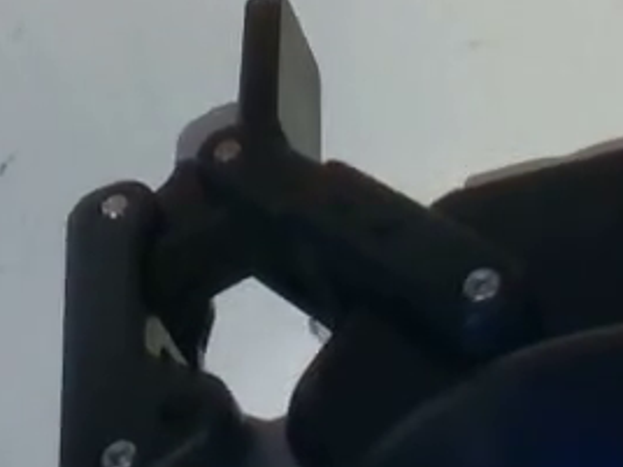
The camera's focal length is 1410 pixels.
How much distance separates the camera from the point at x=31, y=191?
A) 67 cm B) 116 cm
A
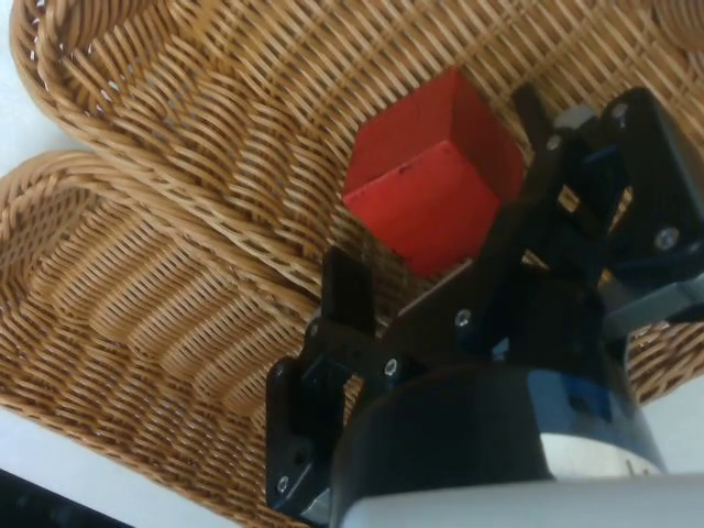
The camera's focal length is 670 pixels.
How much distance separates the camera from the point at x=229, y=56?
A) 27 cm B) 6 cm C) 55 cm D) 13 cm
A
